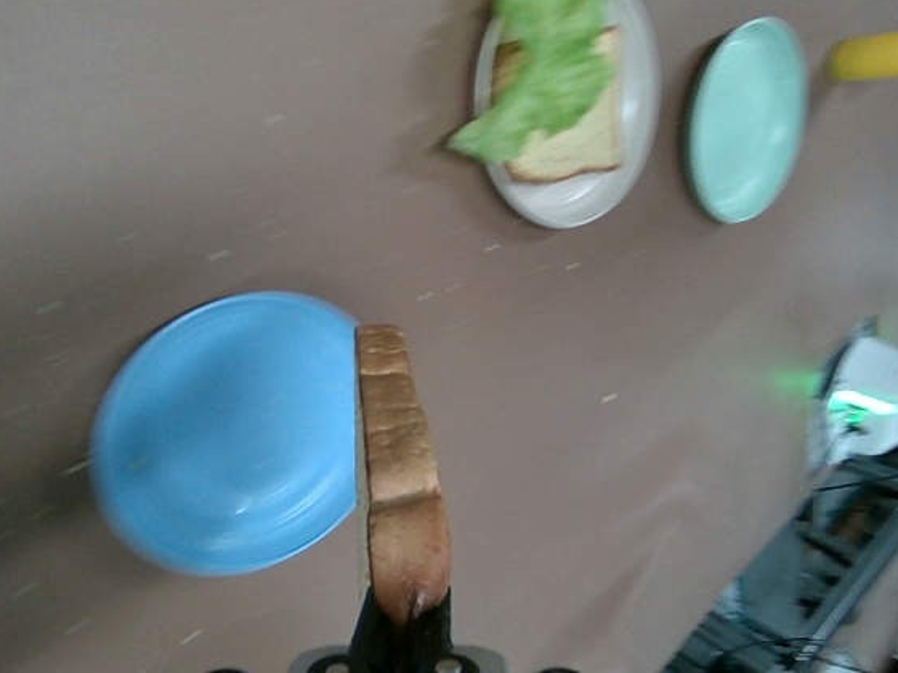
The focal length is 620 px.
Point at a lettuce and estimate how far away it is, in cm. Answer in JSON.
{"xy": [557, 26], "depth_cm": 46.0}
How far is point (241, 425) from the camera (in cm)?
43.3
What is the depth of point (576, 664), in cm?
78.7
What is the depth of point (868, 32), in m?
0.78
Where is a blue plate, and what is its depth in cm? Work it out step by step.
Pixel: (225, 430)
Endpoints: (223, 300), (223, 574)
Size in pixels = 574 - 300 = 274 px
Actual size ≈ 19.1 cm
Depth = focal length * actual size / size in pixels = 620 * 19.1 / 274 = 43.2 cm
